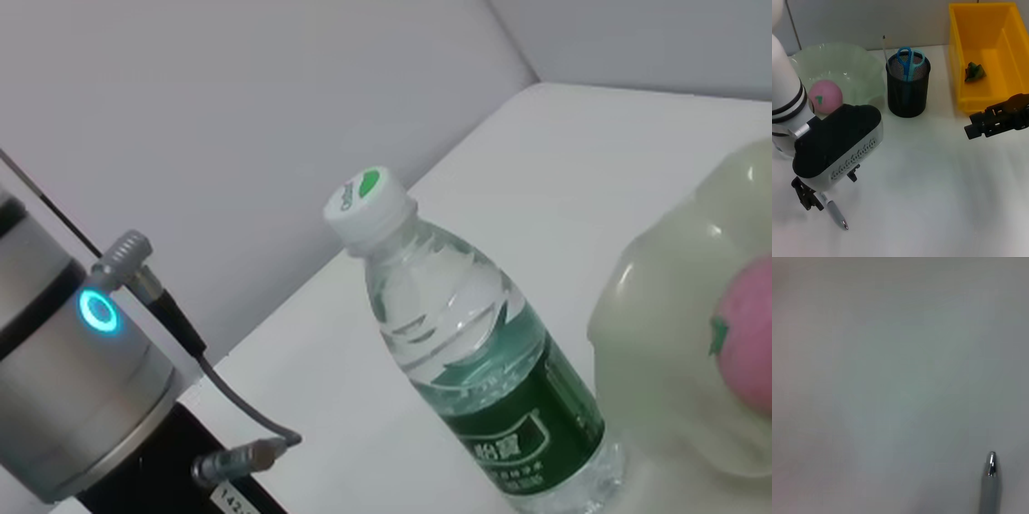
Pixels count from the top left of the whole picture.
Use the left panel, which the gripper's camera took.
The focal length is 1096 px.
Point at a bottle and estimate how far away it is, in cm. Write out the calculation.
Location: (487, 386)
Endpoints: (347, 180), (596, 511)
Span in the image = sqrt((596 - 347)^2 + (511 - 180)^2) = 414 px
Actual span ≈ 17.9 cm
Depth = focal length * actual span / span in the image = 1096 * 17.9 / 414 = 47.4 cm
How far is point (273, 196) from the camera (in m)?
0.867
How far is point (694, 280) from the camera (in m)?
0.512
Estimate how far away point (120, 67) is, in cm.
79.1
